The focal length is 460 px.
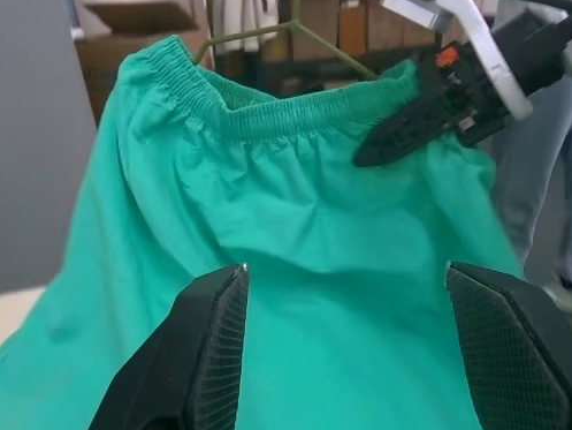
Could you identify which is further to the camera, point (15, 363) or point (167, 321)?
point (15, 363)

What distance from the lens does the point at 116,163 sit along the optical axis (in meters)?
0.30

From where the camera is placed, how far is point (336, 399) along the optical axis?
27.5 cm

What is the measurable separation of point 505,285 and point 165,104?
0.27m

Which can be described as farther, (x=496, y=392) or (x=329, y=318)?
(x=329, y=318)

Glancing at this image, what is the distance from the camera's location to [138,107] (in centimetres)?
30.2

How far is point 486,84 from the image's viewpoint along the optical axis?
27.1 cm

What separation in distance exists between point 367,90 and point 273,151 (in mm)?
75

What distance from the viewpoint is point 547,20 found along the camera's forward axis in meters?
0.26

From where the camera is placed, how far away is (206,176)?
30.9cm

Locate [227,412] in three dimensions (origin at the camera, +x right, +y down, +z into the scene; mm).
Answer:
(-10, 35, 79)

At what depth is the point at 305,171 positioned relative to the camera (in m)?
0.31

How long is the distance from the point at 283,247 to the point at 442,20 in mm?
175

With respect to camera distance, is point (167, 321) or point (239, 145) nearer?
point (167, 321)

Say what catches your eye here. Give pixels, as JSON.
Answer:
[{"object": "wire hanger", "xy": [296, 23]}]

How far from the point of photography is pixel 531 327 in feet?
0.22

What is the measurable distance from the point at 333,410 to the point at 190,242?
0.453ft

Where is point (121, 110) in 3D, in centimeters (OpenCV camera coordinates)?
(-10.6, -6.8, 30.2)
